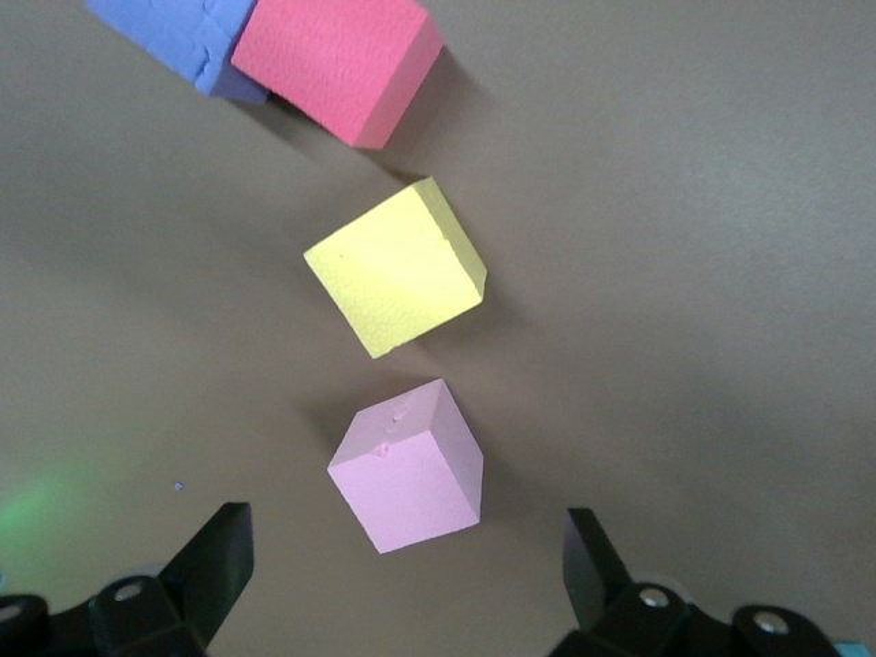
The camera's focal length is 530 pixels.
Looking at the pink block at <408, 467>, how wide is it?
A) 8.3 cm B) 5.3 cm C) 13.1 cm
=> A
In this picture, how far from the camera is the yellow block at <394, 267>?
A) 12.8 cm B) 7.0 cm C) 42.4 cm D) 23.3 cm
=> D
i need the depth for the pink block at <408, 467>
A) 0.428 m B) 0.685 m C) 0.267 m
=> C
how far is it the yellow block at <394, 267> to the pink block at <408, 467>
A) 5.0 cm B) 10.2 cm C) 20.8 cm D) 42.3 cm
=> B
